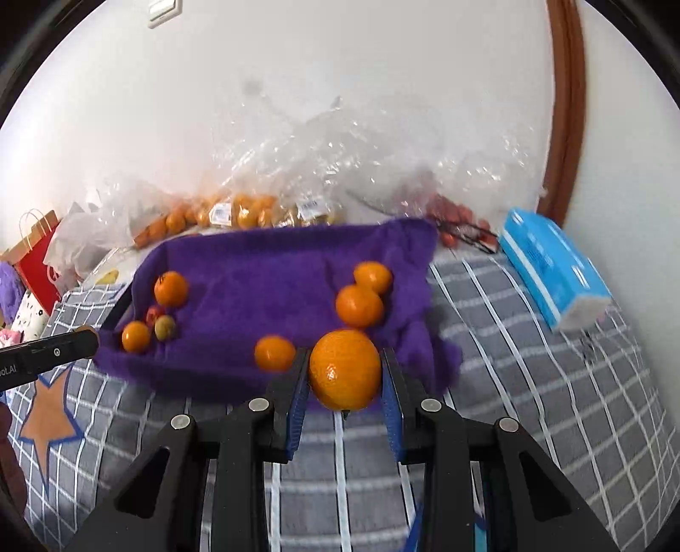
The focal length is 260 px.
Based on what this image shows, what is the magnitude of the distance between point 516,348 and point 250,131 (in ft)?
1.468

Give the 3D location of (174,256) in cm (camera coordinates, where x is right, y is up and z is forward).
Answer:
(-23.9, 4.7, 31.0)

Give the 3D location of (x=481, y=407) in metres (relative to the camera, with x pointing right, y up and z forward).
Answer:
(0.100, -0.087, 0.160)

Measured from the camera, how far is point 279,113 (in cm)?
32.0

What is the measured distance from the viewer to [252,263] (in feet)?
1.030

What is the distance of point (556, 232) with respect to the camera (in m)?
0.235

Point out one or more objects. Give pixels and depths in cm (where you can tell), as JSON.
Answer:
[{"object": "orange", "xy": [345, 368], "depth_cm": 9.9}, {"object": "blue tissue pack", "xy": [553, 268], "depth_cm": 20.3}, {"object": "red paper bag", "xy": [36, 259]}]

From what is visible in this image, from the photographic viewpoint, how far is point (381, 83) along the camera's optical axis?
33.4cm

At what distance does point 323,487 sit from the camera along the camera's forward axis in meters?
0.132

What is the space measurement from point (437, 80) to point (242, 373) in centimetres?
50.1

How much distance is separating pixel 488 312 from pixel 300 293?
19.4 centimetres

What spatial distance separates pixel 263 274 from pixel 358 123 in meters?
0.299

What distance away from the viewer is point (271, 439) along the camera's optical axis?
0.217 ft

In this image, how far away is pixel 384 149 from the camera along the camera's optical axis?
0.310 metres

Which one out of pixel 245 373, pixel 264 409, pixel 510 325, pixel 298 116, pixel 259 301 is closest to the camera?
pixel 264 409

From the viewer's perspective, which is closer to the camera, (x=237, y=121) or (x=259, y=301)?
(x=259, y=301)

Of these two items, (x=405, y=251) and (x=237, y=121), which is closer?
(x=405, y=251)

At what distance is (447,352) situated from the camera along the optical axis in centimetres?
20.0
